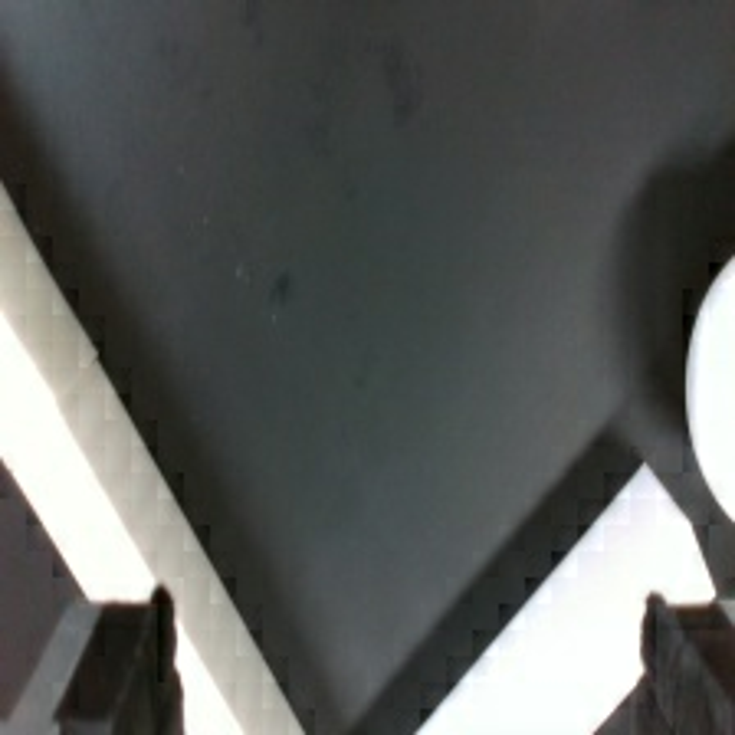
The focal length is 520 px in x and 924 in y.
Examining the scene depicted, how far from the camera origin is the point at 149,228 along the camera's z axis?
0.185m

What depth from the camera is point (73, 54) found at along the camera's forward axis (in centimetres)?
17.4

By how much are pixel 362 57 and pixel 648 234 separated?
0.111 metres

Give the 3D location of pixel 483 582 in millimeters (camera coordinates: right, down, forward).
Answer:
(46, 51, 213)

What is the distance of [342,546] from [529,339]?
86 millimetres

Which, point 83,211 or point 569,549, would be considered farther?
point 569,549

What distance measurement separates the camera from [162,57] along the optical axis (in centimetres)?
17.6

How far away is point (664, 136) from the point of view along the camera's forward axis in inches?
7.35

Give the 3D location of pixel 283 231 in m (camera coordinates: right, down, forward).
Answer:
(-0.032, -0.027, 0.187)

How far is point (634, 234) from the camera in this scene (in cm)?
19.2

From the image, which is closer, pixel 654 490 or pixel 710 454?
pixel 710 454

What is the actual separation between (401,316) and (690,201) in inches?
4.27

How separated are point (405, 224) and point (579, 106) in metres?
0.065

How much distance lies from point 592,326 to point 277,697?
0.150m

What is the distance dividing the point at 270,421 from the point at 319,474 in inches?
0.88

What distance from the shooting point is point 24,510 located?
20.0 centimetres

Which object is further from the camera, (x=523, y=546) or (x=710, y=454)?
(x=523, y=546)

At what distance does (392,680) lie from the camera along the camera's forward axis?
0.719 feet

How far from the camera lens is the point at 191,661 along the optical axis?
177 mm

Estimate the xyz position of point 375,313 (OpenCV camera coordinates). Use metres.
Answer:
(0.001, -0.010, 0.193)

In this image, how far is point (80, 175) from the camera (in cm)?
18.1
